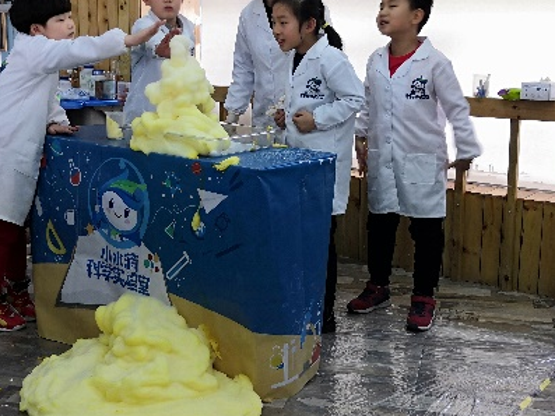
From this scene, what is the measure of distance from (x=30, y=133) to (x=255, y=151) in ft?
2.95

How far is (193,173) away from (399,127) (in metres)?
1.06

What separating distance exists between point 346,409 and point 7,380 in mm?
1127

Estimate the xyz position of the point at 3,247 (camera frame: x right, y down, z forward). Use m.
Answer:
(-1.07, 0.15, 2.82)

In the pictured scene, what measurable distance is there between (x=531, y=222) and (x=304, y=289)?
5.24ft

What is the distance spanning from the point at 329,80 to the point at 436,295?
130cm

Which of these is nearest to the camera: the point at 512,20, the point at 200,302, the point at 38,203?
the point at 200,302

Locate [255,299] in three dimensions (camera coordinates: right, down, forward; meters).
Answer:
(-0.07, 0.27, 2.19)

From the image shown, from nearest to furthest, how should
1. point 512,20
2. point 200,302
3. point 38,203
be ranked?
point 200,302, point 38,203, point 512,20

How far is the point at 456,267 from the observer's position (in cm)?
364

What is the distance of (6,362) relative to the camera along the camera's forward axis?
2599 millimetres

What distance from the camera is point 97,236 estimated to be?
8.24ft

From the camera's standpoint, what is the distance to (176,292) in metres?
2.33

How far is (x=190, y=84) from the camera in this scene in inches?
89.7

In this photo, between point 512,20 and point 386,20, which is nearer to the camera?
point 386,20

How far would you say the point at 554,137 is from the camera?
3521 mm

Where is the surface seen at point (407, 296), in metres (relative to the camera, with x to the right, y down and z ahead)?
(0.59, 0.40, 3.36)

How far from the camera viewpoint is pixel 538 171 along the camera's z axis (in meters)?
3.59

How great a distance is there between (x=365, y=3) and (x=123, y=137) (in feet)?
6.43

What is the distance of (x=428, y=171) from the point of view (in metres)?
2.88

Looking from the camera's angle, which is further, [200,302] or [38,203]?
[38,203]

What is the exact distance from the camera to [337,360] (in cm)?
265
